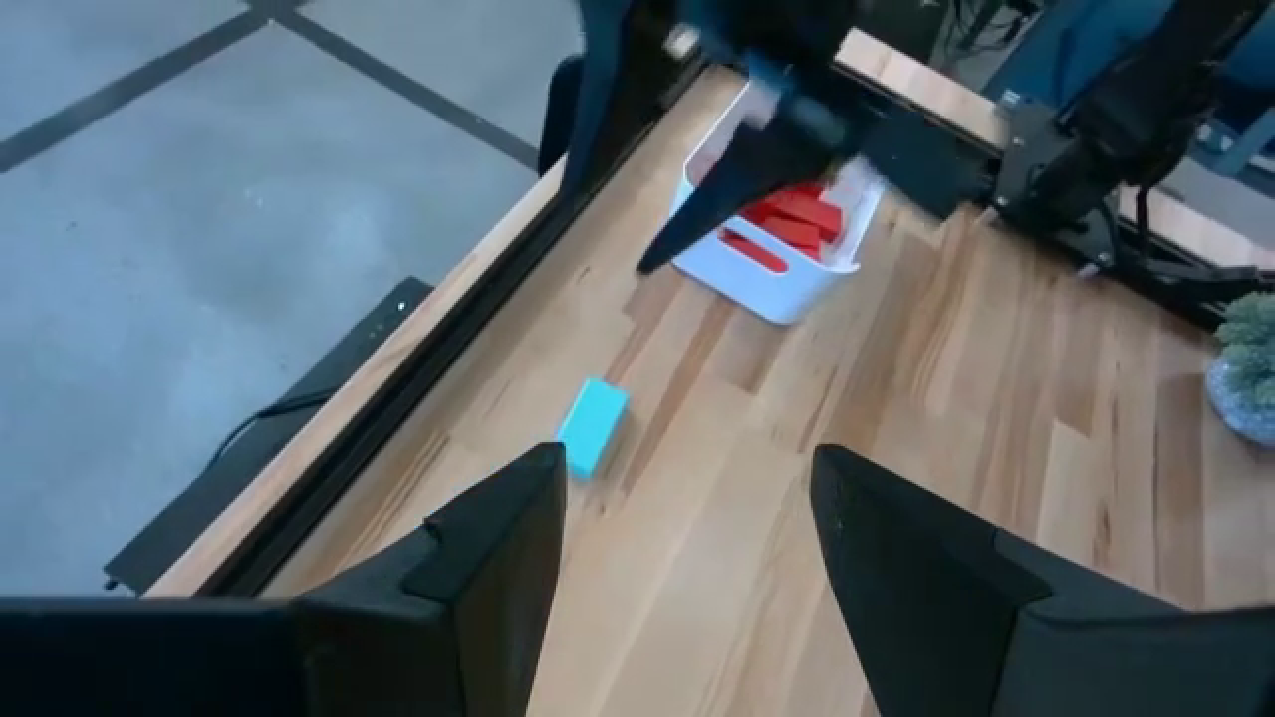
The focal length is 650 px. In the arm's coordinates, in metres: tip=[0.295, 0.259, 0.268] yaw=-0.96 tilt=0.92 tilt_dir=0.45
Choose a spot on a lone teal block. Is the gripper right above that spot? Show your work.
Lone teal block: at (594, 423)
Where the gripper would land: (555, 672)
Gap right in the picture ≈ 0.013 m
Gap up in the picture ≈ 0.142 m
Picture right, in the arm's axes = (cos(yaw), sin(yaw)) = (cos(-0.96), sin(-0.96)) = (0.574, -0.819)
Picture up, in the arm's axes = (-sin(yaw), cos(yaw)) = (0.819, 0.574)
Move = gap right × picture right + gap up × picture up = 0.013 × (0.574, -0.819) + 0.142 × (0.819, 0.574) = (0.124, 0.071) m
Target = tip + move = (0.295, 0.259) + (0.124, 0.071) = (0.419, 0.330) m
Length of the move = √(0.124² + 0.071²) = 0.143 m
Lined up (within 0.02 m)? 0.143 ≥ 0.02, so no
